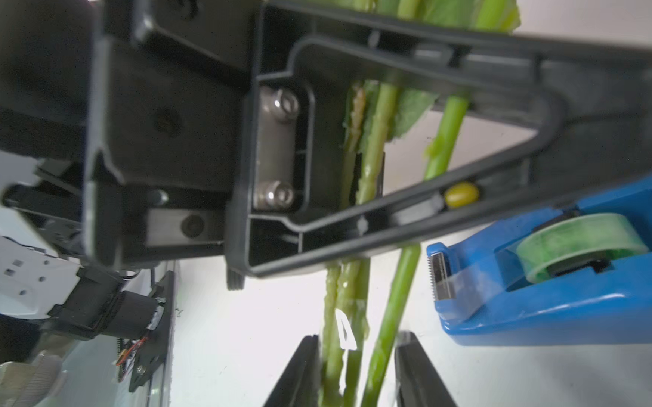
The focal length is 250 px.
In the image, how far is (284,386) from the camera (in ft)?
0.219

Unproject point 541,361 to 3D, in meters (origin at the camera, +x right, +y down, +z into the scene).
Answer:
(0.107, 0.073, 0.123)

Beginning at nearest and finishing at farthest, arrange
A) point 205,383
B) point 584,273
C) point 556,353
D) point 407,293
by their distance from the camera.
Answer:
point 407,293, point 584,273, point 556,353, point 205,383

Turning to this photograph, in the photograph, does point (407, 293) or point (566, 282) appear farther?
point (566, 282)

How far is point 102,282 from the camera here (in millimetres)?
396

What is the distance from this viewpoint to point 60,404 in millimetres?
526

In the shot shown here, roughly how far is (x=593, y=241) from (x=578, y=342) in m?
0.056

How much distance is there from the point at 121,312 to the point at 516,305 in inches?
20.34

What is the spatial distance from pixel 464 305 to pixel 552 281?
0.037 meters

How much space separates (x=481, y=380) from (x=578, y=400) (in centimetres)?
3.8

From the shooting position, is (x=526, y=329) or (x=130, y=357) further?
(x=130, y=357)

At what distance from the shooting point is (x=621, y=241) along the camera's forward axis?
8.9cm

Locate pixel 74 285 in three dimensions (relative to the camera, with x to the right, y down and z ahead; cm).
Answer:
(-38.2, 11.6, 39.1)

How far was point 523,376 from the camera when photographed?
124mm

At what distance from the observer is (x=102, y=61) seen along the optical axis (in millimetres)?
54

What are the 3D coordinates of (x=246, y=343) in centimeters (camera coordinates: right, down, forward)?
(-8.0, 13.2, 25.8)

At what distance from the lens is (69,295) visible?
0.378m

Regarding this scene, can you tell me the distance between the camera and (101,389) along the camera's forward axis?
0.452 metres

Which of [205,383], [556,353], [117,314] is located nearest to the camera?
[556,353]

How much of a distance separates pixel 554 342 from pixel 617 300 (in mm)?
45

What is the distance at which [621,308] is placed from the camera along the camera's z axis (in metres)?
0.086

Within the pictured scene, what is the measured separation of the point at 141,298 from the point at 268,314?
0.308 metres

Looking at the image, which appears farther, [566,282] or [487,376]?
[487,376]
